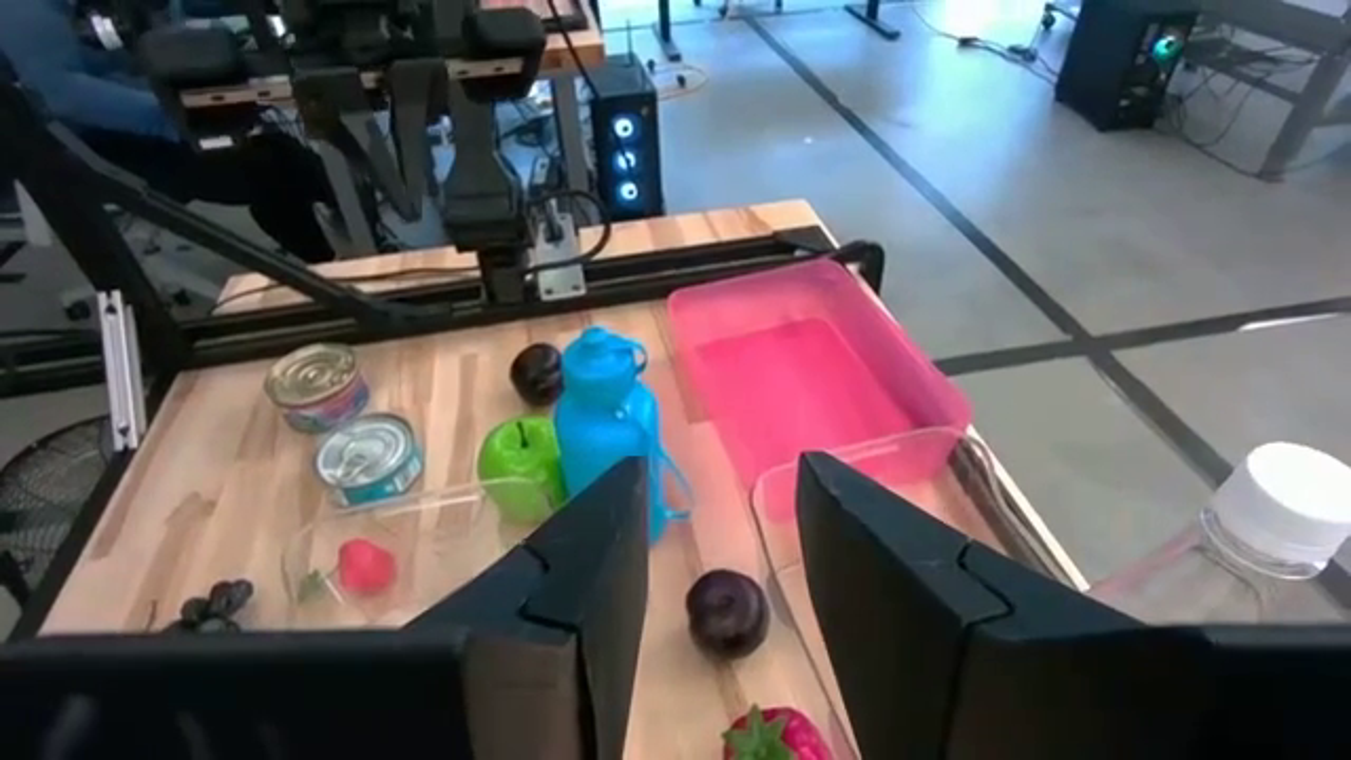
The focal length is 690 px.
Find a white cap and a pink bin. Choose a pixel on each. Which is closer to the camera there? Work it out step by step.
White cap: at (1282, 499), depth ~ 19.4 cm
Pink bin: at (809, 372), depth ~ 68.5 cm
Depths: 19.4 < 68.5
Closer to the camera: white cap
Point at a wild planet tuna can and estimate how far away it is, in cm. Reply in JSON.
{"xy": [317, 389], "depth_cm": 63.4}
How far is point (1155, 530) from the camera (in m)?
1.535
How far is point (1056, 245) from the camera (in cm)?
246.3
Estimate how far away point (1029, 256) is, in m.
2.424
